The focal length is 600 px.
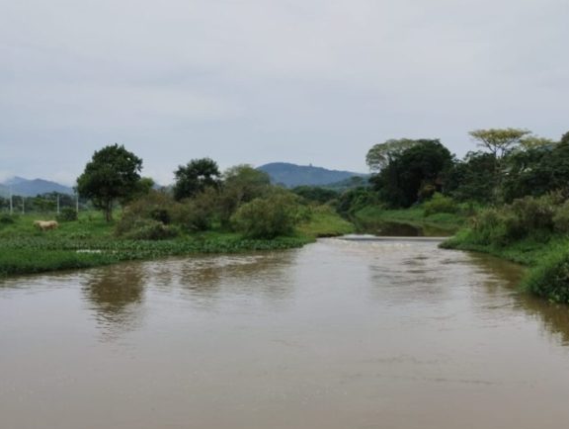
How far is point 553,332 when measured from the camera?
35.8ft

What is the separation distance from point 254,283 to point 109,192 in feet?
69.5

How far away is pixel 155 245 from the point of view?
26741 mm

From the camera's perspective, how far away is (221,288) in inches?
651

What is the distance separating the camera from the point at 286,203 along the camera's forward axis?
3258cm

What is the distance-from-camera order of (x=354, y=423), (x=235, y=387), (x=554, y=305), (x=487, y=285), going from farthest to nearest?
(x=487, y=285) > (x=554, y=305) > (x=235, y=387) > (x=354, y=423)

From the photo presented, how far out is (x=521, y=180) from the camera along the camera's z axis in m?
32.5

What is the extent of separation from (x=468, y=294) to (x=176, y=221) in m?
20.7

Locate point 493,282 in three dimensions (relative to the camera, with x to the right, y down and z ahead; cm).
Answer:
(597, 193, 1703)

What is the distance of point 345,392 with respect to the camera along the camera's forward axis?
7660 mm

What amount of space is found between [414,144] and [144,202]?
130 ft

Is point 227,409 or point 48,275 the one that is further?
point 48,275

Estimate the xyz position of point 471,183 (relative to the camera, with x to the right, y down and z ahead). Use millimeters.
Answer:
(15123, -2505, 48520)

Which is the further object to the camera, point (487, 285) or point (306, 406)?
point (487, 285)

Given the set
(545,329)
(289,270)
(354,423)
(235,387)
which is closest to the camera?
(354,423)

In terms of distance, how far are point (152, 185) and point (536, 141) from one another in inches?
1383

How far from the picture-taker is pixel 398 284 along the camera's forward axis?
55.7ft

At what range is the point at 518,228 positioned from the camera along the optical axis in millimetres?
23123

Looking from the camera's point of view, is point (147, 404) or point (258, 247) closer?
point (147, 404)

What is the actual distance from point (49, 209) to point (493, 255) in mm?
39560

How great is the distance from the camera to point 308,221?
1553 inches

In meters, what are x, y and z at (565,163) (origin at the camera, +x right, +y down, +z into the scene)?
(14.75, -2.67, 31.46)

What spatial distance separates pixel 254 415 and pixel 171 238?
2421 cm
